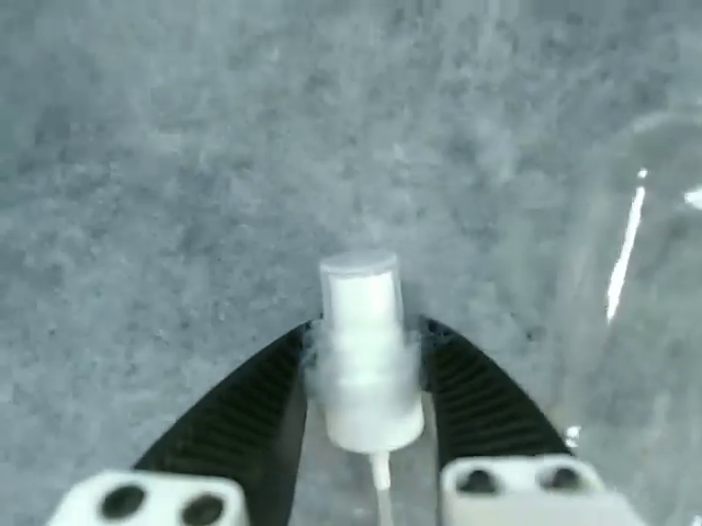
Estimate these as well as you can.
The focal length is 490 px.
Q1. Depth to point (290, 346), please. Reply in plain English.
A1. The camera depth at point (290, 346) is 11.6 centimetres.

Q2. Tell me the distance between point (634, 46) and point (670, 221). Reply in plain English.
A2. The segment joining point (634, 46) and point (670, 221) has a length of 3.4 centimetres.

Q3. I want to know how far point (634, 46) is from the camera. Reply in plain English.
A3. Looking through the camera, point (634, 46) is about 8.9 centimetres away.

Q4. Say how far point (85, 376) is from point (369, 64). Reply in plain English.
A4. Point (85, 376) and point (369, 64) sit about 10.1 centimetres from each other.

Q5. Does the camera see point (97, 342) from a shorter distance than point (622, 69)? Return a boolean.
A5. False

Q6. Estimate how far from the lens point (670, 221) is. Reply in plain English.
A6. The depth of point (670, 221) is 9.8 centimetres.

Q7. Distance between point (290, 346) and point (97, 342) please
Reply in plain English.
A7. The 3D distance between point (290, 346) and point (97, 342) comes to 4.8 centimetres.

